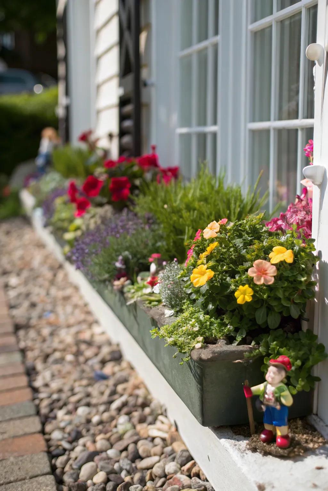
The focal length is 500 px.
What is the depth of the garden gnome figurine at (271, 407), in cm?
166.2
